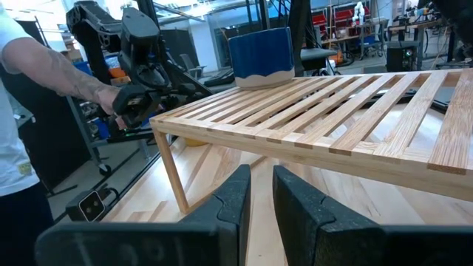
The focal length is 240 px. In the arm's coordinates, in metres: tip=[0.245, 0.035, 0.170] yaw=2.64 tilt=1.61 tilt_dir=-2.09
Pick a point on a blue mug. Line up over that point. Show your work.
Blue mug: pixel (261, 55)
Going straight down, the gripper lands at: (267, 209)
Gap right in the image ≈ 0.038 m (measured parallel to the ground, though from here the point appears left of the landing spot)
Gap up in the image ≈ 0.307 m
Image right, in the arm's axes = (cos(yaw), sin(yaw)) = (cos(2.64), sin(2.64)) = (-0.877, 0.481)
Image up, in the arm's axes = (-sin(yaw), cos(yaw)) = (-0.481, -0.877)
Move = gap right · image right + gap up · image up = 0.038 · (-0.877, 0.481) + 0.307 · (-0.481, -0.877) = (-0.181, -0.251) m
Target = tip + move = (0.245, 0.035) + (-0.181, -0.251) = (0.064, -0.216) m
Distance to move = √((-0.181)² + (-0.251)²) = 0.309 m
Lined up before moving (within 0.02 m)? 0.309 ≥ 0.02, so no
